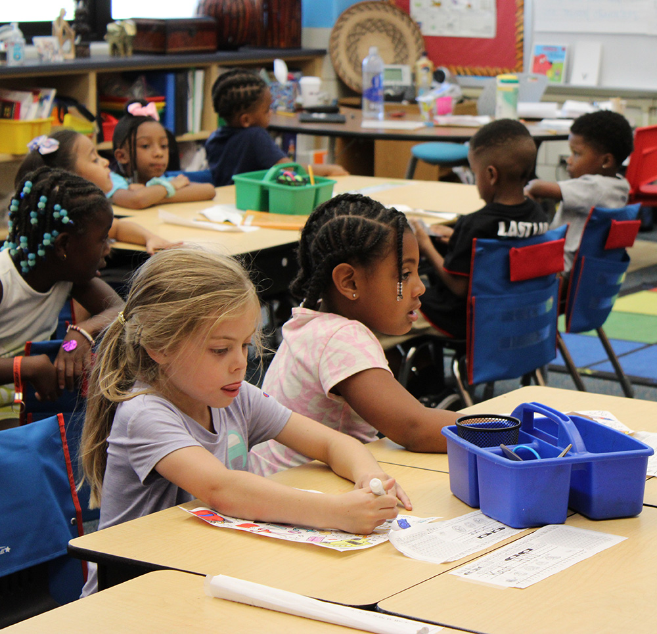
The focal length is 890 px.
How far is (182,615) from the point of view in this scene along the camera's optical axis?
0.93 meters

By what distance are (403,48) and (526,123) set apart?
6.16 ft

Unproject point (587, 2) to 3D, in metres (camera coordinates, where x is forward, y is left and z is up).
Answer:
(5.99, -1.75, 2.13)

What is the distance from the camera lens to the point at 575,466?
116cm

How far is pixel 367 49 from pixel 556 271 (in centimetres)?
415

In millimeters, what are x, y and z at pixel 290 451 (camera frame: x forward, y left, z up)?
(1555, 67, -235)

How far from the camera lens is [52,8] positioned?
202 inches

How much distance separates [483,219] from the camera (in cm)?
248

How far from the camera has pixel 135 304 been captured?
1.34 m

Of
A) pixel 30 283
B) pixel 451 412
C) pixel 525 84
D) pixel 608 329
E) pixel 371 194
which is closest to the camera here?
pixel 451 412

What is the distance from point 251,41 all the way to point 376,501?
5274mm

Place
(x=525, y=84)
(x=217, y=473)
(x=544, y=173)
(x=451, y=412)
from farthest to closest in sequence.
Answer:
1. (x=544, y=173)
2. (x=525, y=84)
3. (x=451, y=412)
4. (x=217, y=473)

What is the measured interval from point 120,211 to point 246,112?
937 mm

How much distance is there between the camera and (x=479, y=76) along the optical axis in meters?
6.50

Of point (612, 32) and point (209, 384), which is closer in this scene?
point (209, 384)

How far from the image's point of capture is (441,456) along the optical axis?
4.82 ft

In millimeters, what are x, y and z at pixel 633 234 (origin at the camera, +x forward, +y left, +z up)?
(2881, -991, 269)

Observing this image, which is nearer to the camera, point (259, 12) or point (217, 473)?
point (217, 473)

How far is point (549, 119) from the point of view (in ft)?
15.8

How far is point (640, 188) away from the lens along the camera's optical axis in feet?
14.8

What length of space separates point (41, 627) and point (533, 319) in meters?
1.81

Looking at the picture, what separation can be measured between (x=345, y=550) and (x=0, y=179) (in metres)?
3.98

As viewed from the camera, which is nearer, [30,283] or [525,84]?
[30,283]
